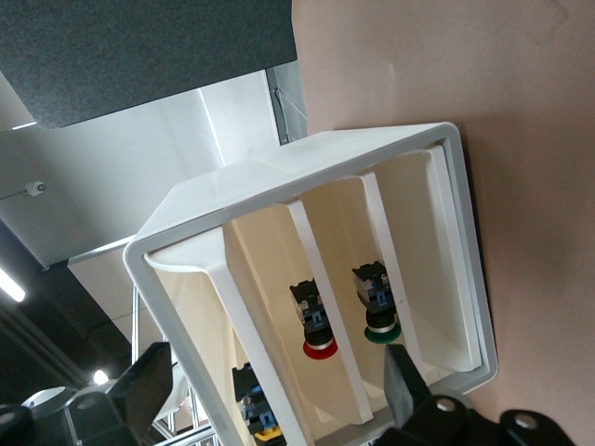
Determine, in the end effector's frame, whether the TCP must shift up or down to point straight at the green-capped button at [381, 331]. Down.
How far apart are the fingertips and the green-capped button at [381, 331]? Roughly 22.7 cm.
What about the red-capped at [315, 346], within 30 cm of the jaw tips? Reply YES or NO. YES.
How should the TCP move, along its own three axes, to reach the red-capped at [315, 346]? Right: 2.5 cm, down: 7.7 cm, forward: 19.6 cm.
